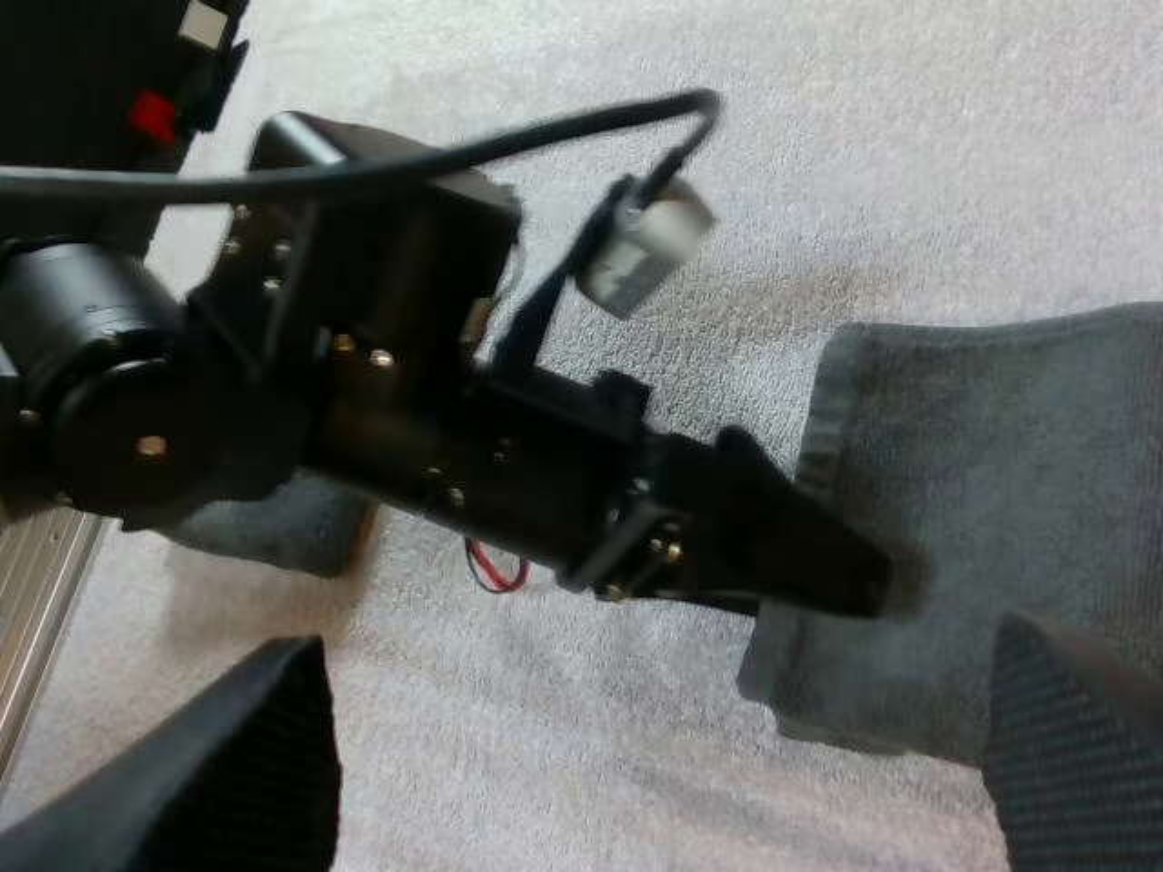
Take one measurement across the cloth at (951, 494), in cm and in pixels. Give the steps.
Physical size ≈ 16.2 cm
Edge pixels: (951, 329), (951, 758)
Apparent size = 758 − 329 = 429 px
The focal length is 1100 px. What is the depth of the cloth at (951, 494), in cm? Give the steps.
Distance = focal length × physical size ÷ apparent size = 1100 × 16.2 ÷ 429 = 41.5 cm
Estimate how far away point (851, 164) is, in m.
0.48
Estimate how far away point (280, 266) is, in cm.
28.3
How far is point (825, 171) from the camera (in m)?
0.49
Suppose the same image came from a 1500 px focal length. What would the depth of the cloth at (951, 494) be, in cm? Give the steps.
Distance = focal length × physical size ÷ apparent size = 1500 × 16.2 ÷ 429 = 56.6 cm
